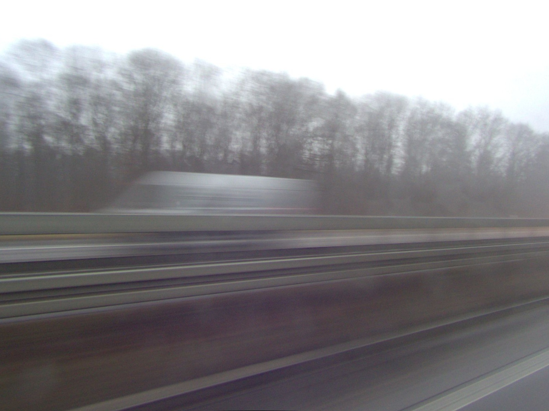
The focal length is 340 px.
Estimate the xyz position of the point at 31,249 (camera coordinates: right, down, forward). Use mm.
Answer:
(-2203, 382, 2963)

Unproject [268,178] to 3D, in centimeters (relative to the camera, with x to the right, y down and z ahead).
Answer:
(-24, -94, 1236)

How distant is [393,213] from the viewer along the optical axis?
18.5ft

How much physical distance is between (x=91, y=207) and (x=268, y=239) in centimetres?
227

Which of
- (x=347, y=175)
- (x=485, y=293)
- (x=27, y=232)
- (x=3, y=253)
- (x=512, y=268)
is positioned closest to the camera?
(x=27, y=232)

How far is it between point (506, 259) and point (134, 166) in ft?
135

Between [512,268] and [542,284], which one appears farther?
[512,268]

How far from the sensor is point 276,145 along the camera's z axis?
129 feet

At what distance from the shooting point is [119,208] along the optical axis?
327 cm

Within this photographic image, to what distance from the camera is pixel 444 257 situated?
5.93 meters

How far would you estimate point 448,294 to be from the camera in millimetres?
5117

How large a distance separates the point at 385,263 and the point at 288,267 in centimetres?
174

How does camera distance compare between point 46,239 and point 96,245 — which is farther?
point 96,245

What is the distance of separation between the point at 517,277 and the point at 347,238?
4.33 meters

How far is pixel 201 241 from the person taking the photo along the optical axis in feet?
12.2

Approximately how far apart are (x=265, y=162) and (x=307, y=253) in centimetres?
3845

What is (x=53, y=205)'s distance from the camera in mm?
3005

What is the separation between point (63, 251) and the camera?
10.5 feet

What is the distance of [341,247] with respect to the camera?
490cm

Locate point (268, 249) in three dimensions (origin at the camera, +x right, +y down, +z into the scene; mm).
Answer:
(-83, 605, 4824)

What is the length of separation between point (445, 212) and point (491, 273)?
202 centimetres

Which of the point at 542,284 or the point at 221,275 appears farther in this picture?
the point at 542,284

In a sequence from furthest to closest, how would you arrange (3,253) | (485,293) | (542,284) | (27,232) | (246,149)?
1. (246,149)
2. (542,284)
3. (485,293)
4. (3,253)
5. (27,232)
